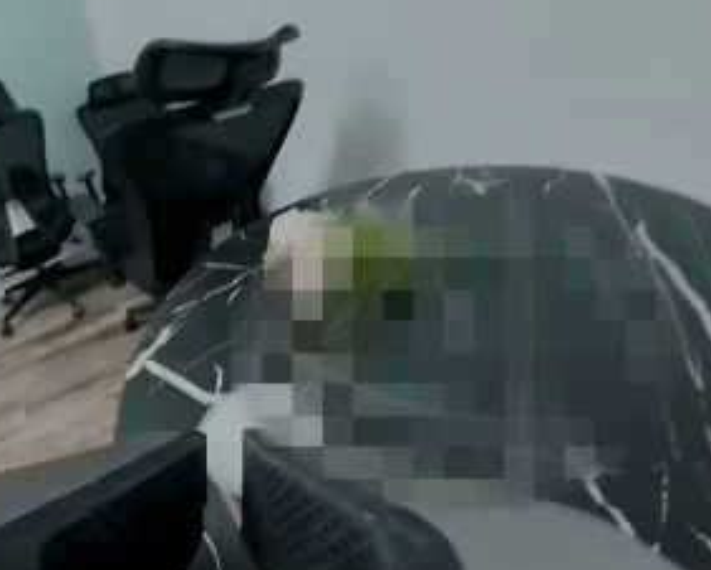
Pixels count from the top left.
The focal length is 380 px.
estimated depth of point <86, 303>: 169.6 cm
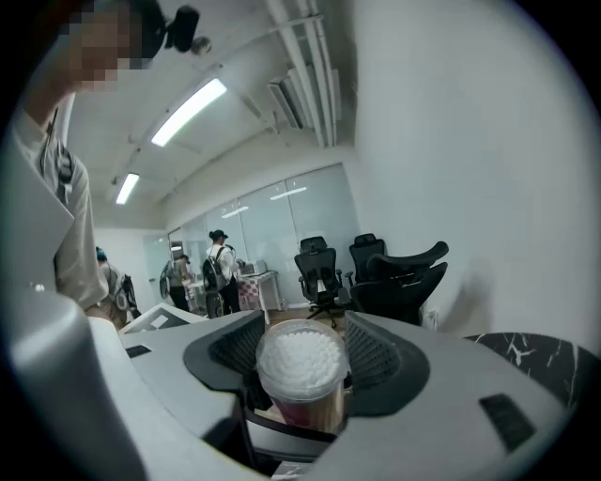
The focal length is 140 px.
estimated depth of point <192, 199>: 326.4 cm
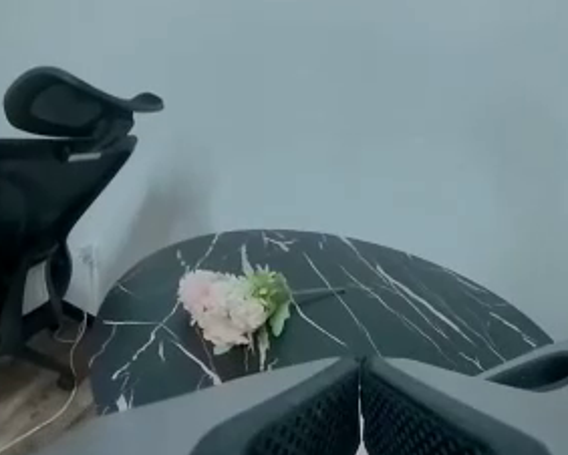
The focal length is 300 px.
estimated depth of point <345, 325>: 47.8 cm
